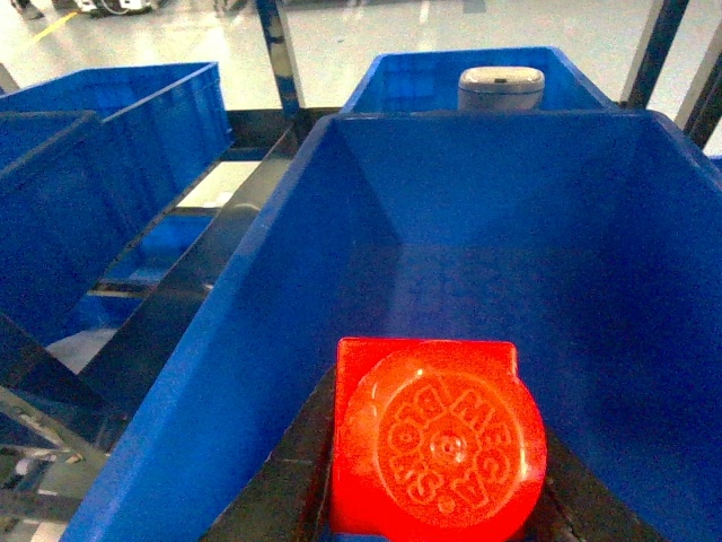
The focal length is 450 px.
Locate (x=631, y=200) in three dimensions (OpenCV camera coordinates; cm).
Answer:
(27.7, -8.3, 47.3)

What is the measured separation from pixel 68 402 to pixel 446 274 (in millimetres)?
391

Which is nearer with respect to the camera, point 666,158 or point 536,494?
point 536,494

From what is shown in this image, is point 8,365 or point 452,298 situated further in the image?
point 452,298

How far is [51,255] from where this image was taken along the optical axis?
504 mm

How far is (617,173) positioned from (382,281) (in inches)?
11.13

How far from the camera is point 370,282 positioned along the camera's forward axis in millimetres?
534

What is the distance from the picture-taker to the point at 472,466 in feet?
0.206

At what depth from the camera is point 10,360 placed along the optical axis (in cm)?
30.6

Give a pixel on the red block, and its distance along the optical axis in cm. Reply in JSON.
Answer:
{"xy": [436, 435], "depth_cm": 6.5}

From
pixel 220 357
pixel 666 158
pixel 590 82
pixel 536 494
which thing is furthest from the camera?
pixel 590 82

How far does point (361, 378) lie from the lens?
80 millimetres

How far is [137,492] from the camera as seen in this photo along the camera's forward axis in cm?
19.0

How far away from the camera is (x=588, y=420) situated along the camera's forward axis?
0.379 metres

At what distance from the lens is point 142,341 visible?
45.9 cm

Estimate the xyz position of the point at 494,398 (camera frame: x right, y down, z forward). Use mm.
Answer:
(19, 18, 67)

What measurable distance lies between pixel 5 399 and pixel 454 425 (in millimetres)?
365

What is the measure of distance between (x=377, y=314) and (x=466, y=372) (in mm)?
430
